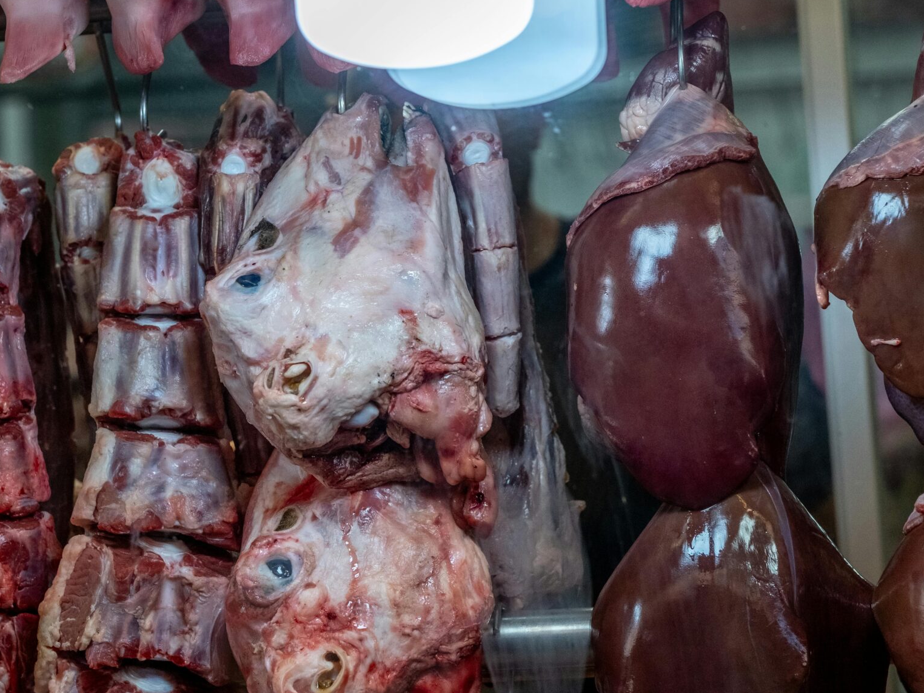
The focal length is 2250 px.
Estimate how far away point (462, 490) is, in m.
1.200
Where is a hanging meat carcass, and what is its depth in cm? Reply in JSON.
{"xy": [144, 508], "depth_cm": 127.0}
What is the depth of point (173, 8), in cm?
127.6
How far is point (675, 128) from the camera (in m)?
1.219
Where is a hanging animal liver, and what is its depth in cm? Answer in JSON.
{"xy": [689, 293], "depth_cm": 117.9}
